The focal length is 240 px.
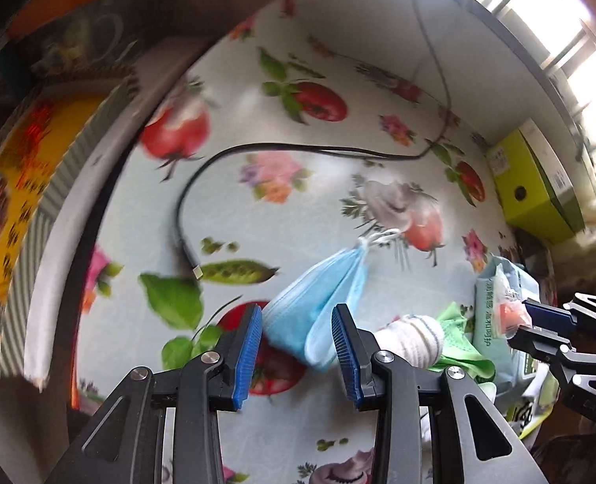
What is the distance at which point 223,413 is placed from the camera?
0.129 m

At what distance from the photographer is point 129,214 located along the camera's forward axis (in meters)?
0.139

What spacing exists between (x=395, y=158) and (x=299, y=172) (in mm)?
118

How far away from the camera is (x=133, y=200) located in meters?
0.140

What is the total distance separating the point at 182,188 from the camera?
0.166 metres

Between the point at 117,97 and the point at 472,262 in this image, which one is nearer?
the point at 117,97

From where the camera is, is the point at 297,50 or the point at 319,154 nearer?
the point at 319,154

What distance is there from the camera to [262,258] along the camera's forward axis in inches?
6.70

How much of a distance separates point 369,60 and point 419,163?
7.74 inches

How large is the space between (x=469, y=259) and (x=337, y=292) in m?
0.193

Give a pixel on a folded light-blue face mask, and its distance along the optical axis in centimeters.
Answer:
(315, 300), 14.6 centimeters

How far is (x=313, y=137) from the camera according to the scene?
8.62 inches

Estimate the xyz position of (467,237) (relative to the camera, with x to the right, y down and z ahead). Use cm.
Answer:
(20.4, -0.7, 24.0)

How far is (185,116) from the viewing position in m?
0.160

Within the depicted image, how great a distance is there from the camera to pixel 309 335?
0.444 ft

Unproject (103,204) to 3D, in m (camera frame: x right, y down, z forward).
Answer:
(-0.178, -0.036, 0.169)

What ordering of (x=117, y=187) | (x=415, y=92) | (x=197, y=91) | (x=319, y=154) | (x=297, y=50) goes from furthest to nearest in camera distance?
(x=415, y=92) > (x=297, y=50) > (x=319, y=154) > (x=197, y=91) > (x=117, y=187)

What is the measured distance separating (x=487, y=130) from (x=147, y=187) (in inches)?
21.25
